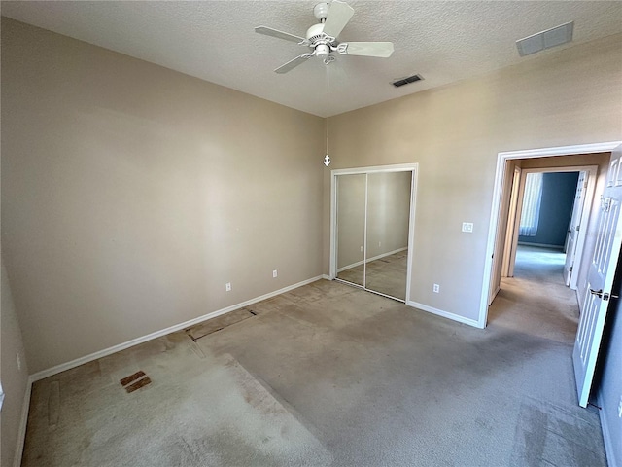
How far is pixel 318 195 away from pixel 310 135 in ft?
3.43

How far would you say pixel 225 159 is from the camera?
332 centimetres

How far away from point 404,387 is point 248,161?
323 cm

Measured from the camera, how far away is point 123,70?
8.15 ft

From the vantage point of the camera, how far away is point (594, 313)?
6.90 ft

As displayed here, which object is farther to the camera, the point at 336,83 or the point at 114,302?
the point at 336,83

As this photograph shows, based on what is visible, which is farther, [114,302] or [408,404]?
[114,302]

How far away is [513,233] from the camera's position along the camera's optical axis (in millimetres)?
4734

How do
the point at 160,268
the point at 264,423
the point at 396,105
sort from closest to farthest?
the point at 264,423 → the point at 160,268 → the point at 396,105

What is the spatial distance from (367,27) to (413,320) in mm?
3253

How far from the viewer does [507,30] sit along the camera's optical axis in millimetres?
2072

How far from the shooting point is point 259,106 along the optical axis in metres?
3.59

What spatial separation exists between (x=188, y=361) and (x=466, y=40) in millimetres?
3999

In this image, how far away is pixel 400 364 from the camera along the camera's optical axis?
2.49m

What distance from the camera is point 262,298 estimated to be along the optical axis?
4.00 metres

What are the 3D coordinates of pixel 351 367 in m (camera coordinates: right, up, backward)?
(0.39, -1.31, -2.46)

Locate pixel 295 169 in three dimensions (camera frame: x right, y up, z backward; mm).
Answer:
(-254, 1072, -4230)

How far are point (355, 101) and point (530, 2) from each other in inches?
86.8

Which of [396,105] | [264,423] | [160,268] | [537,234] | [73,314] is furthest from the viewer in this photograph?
[537,234]

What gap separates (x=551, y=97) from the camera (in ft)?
8.06

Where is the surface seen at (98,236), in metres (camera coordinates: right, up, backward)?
(-2.10, -0.03, -2.48)

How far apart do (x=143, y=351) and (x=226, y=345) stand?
0.87m

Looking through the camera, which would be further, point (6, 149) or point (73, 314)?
point (73, 314)
